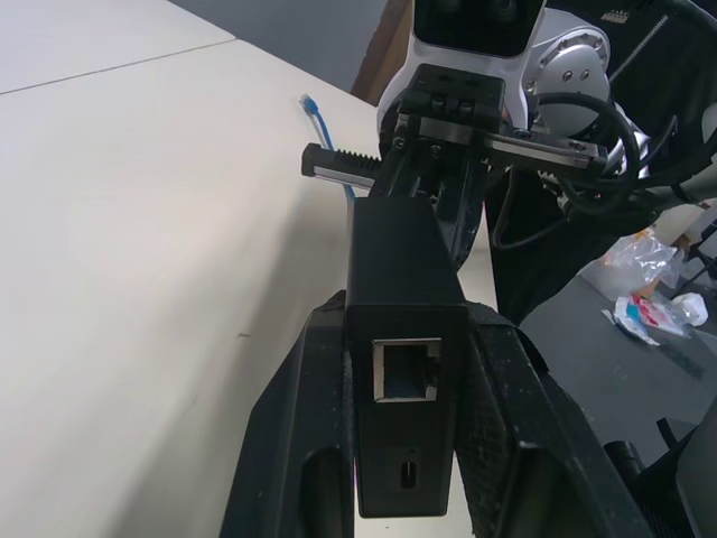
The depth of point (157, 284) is 9.2 inches.
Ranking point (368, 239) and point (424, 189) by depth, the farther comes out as point (424, 189).
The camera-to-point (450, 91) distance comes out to 6.0 inches.
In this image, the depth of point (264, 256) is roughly 11.4 inches.
